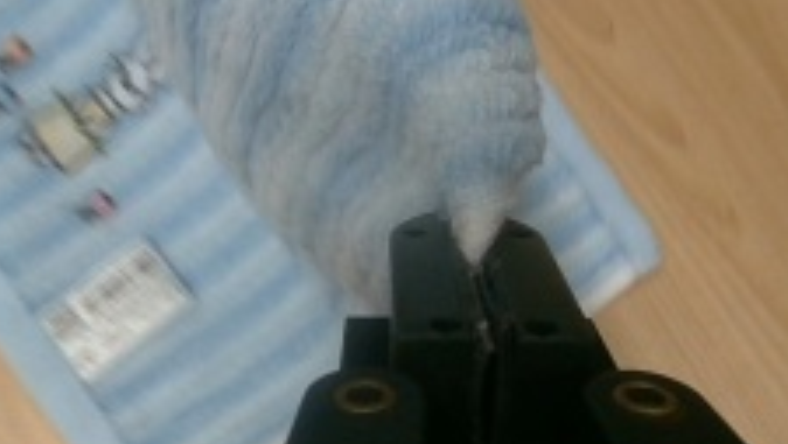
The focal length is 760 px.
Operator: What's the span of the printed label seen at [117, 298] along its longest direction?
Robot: It's about 4.2 cm long.
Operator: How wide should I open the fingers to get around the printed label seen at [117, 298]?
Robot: 2.6 cm, roughly.
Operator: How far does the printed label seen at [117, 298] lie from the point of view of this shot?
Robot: I'd say 24.4 cm.
